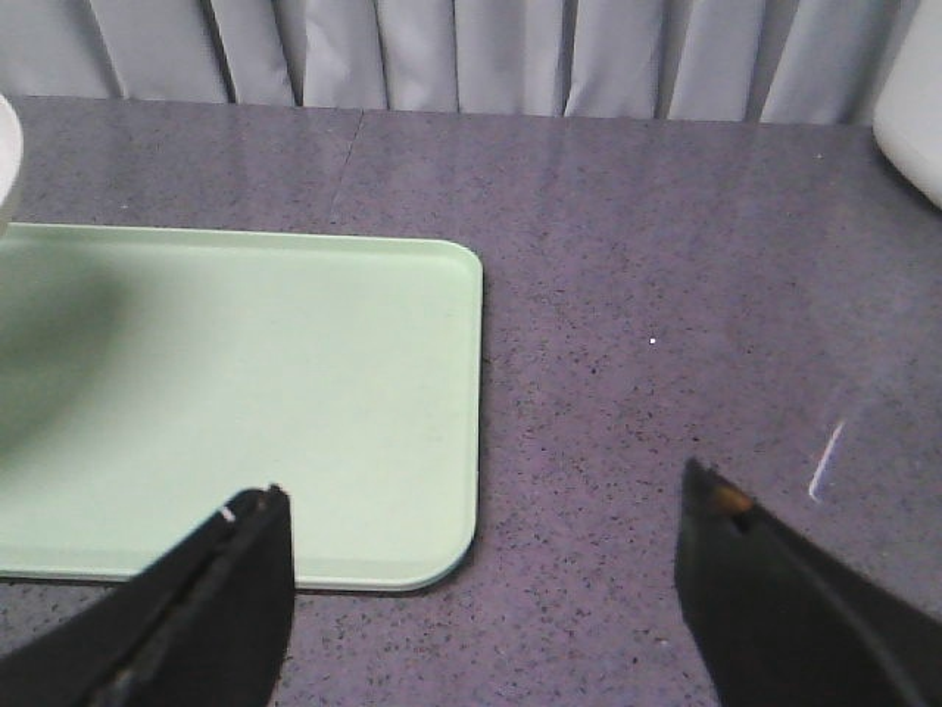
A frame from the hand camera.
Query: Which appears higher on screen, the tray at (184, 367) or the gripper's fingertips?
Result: the tray at (184, 367)
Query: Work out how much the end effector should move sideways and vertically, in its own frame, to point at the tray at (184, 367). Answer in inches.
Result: left: 6.5, then down: 3.6
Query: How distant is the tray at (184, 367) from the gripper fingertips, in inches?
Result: 13.5
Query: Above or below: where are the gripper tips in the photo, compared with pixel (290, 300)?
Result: below
